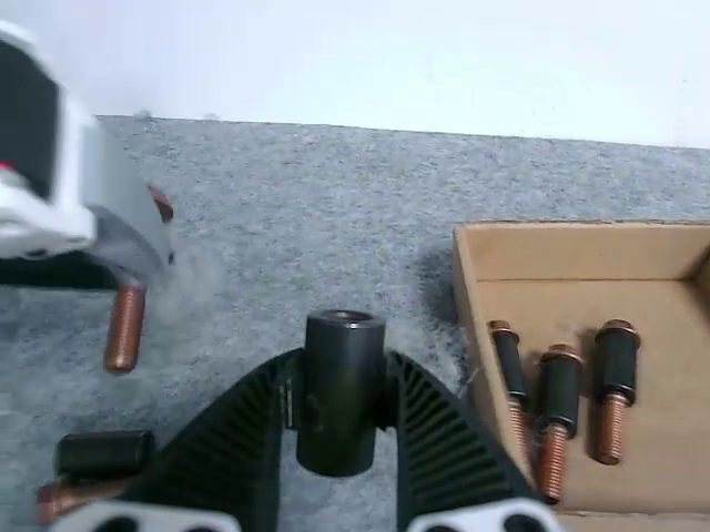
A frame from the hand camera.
Operator: Determine whether the copper bolt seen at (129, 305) must move left or right to become horizontally centred in the image.
Robot: Right.
Operator: Would you say the cardboard box seen at (556, 279) is farther from the viewer than the copper bolt, or closer to the viewer?
Robot: Farther.
Operator: Seen from the wrist camera, is moving the copper bolt toward the cardboard box seen at (556, 279) a move to the right or to the left?
Robot: Right.
